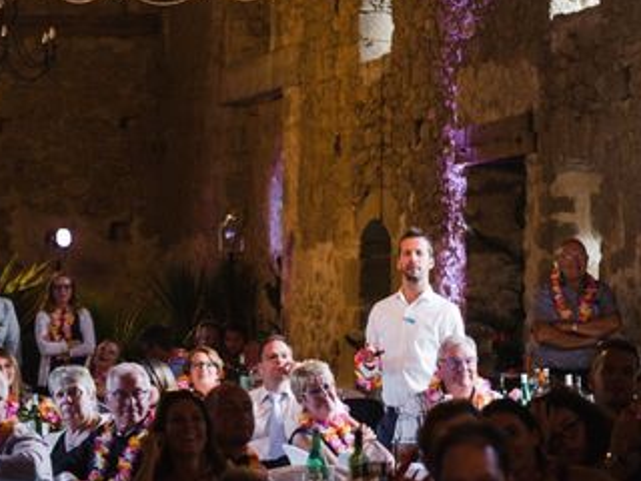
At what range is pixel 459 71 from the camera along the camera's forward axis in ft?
44.6

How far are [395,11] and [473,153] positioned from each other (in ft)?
6.81

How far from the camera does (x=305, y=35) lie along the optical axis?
55.7 feet

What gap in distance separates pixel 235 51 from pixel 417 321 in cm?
905

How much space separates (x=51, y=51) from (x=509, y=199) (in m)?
4.36

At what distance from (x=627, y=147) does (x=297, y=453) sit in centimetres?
374

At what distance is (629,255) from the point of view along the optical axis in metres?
10.9

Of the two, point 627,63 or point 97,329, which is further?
point 97,329

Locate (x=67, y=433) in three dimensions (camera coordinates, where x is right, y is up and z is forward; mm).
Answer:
(-888, -677, 7558)

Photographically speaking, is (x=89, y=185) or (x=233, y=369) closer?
(x=233, y=369)

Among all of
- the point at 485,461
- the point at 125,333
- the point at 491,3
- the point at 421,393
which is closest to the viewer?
the point at 485,461

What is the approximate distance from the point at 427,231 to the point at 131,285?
8386 millimetres

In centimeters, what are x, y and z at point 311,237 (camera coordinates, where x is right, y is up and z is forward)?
(-7, 2, 1683)

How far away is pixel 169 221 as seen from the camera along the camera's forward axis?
22.0 meters

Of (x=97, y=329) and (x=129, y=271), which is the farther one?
(x=129, y=271)

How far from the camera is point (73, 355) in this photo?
14.4 meters

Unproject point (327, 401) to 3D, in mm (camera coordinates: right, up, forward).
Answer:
(25, -579, 7757)

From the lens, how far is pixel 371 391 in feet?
34.5

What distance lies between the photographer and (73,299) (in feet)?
48.6

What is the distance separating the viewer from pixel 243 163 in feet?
62.9

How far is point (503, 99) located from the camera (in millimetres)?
12799

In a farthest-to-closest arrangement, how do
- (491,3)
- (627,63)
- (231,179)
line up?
(231,179) → (491,3) → (627,63)

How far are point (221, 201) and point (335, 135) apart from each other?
11.4 feet
